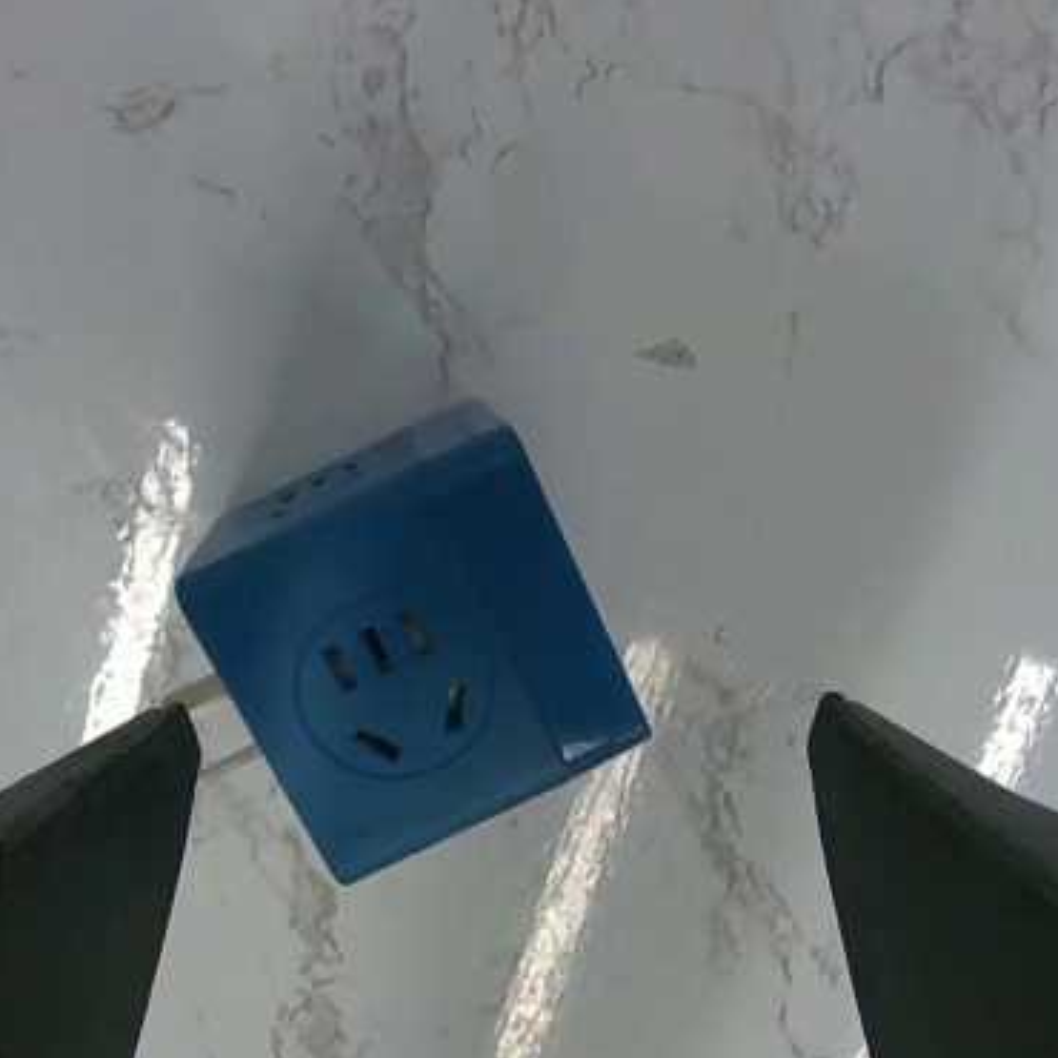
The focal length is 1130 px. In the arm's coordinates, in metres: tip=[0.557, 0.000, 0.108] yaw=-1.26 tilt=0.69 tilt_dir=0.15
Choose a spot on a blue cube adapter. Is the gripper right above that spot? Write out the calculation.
Blue cube adapter: at (396, 621)
Where the gripper would land: (476, 670)
Error right in the picture ~ -0.013 m
Error up in the picture ~ 0.008 m
Picture right, in the arm's axes = (cos(yaw), sin(yaw)) = (cos(-1.26), sin(-1.26)) = (0.306, -0.952)
Picture up, in the arm's axes = (-sin(yaw), cos(yaw)) = (0.952, 0.306)
Move = error right * picture right + error up * picture up = -0.013 * (0.306, -0.952) + 0.008 * (0.952, 0.306) = (0.004, 0.015) m
Target = tip + move = (0.557, 0.000) + (0.004, 0.015) = (0.561, 0.015) m
Distance to move = sqrt(0.004**2 + 0.015**2) = 0.016 m
Lined up (within 0.02 m)? 0.016 < 0.02, so yes
